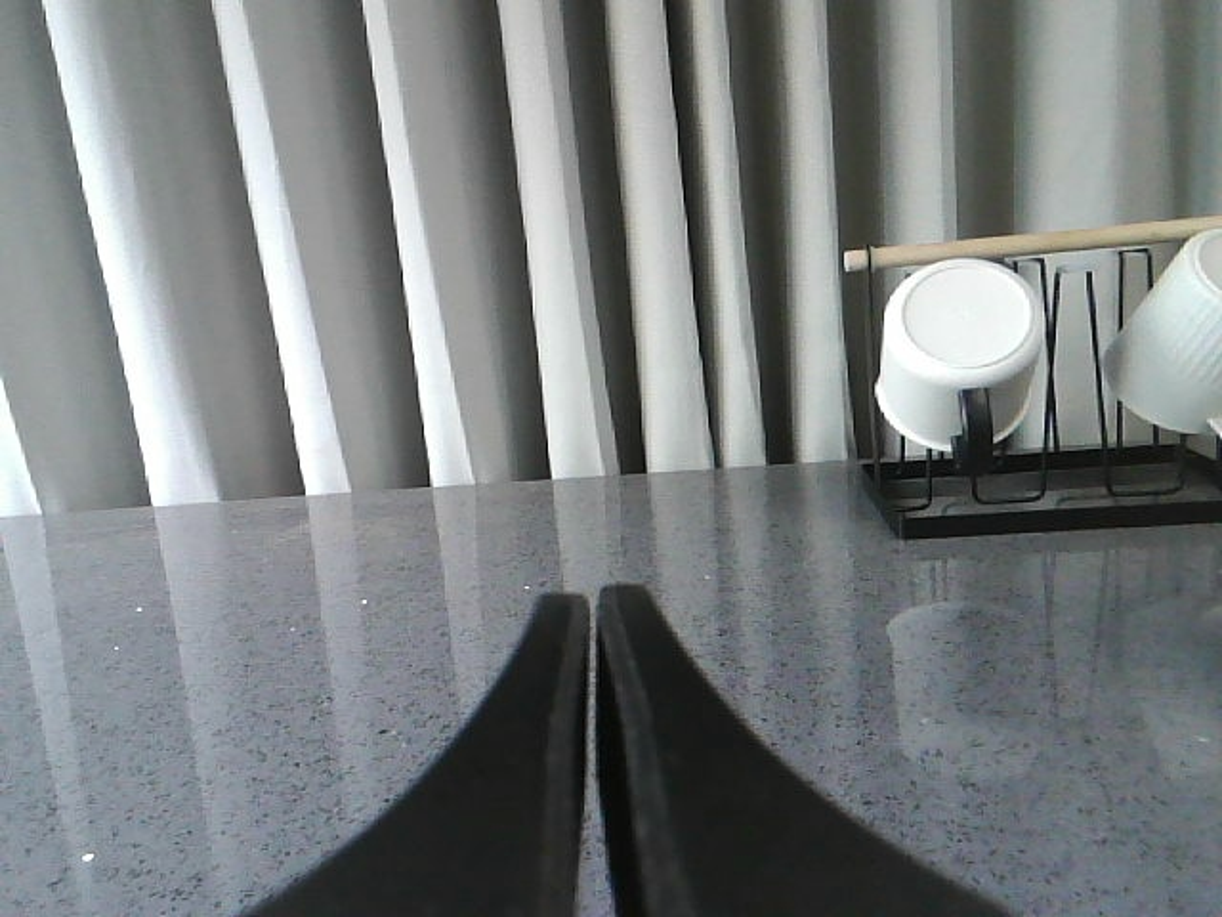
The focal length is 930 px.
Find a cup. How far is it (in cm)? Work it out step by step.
Location: (965, 319)
Opposite edges: (935, 448), (980, 260)
Apparent size = √((980 - 935)² + (448 - 260)²) = 193 px
Physical size ≈ 11.9 cm
Depth = focal length · physical size / apparent size = 930 · 11.9 / 193 = 57.3 cm
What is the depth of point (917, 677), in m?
0.43
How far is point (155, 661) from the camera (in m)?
0.52
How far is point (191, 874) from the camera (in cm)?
33.8
